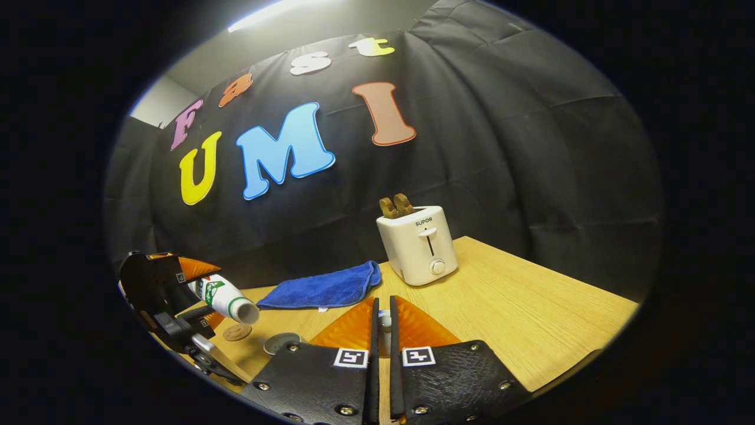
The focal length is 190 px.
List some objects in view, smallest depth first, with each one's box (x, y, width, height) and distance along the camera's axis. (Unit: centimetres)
white toaster: [376, 206, 82, 80]; 35.2 cm
blue towel: [256, 260, 125, 49]; 39.9 cm

